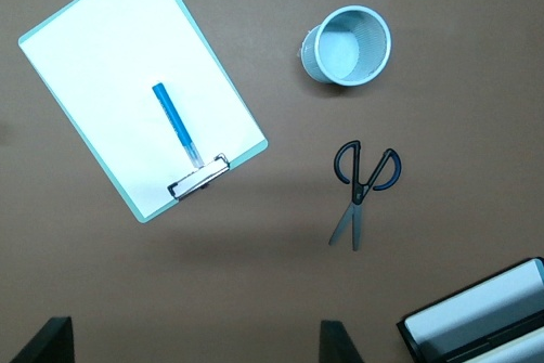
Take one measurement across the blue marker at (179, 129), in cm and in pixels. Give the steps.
Real span ~ 13.1 cm
Edge pixels: (156, 84), (199, 167)
Apparent span = sqrt((199 - 156)**2 + (167 - 84)**2) = 93 px
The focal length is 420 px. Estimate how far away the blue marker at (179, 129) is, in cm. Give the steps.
Depth = focal length * real span / apparent span = 420 * 13.1 / 93 = 59.2 cm
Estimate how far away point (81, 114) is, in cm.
59.1
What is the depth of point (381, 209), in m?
0.62
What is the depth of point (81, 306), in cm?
64.4
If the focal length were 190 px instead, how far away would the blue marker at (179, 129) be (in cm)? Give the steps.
Depth = focal length * real span / apparent span = 190 * 13.1 / 93 = 26.8 cm
